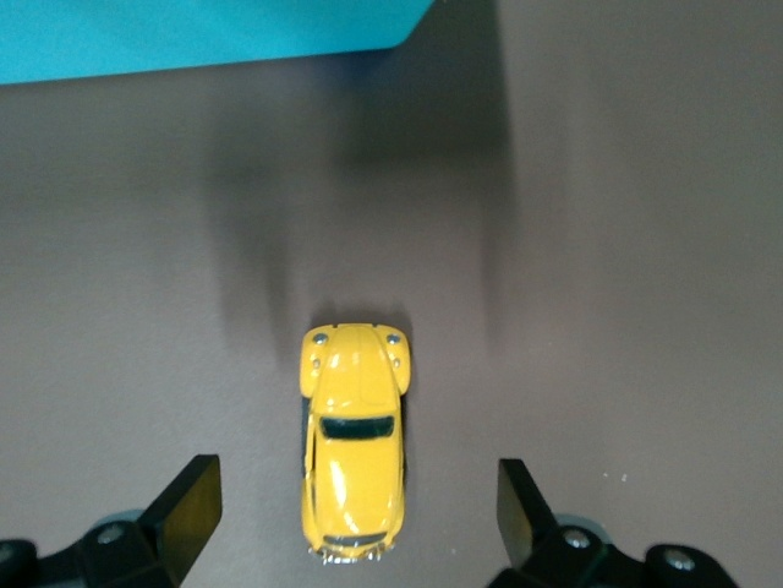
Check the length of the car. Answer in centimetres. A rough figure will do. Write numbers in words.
Eleven centimetres.
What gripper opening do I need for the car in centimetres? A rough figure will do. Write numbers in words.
Four centimetres.
